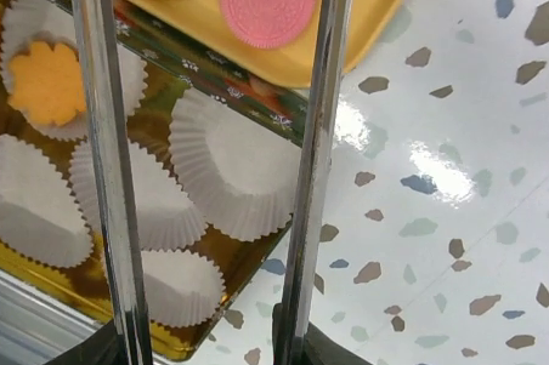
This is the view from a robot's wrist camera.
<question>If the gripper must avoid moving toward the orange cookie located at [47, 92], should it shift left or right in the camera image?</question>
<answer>Right</answer>
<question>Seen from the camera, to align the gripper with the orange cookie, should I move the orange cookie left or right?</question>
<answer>Right</answer>
